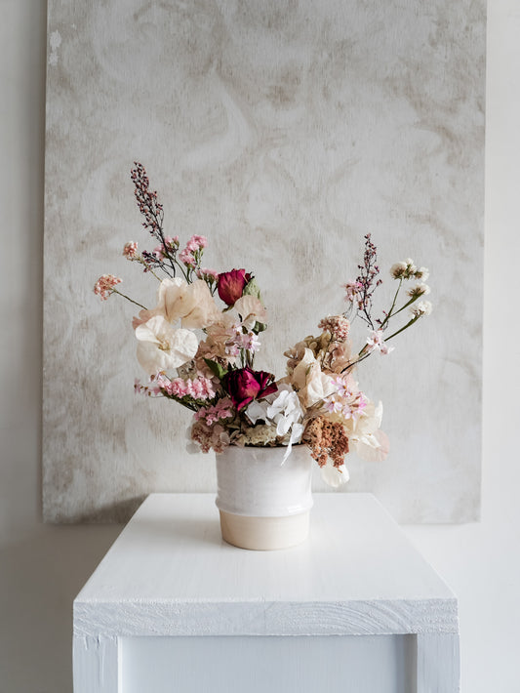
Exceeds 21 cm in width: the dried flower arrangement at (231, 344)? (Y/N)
Y
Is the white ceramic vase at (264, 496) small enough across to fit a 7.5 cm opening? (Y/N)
N
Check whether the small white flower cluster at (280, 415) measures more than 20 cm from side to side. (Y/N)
N
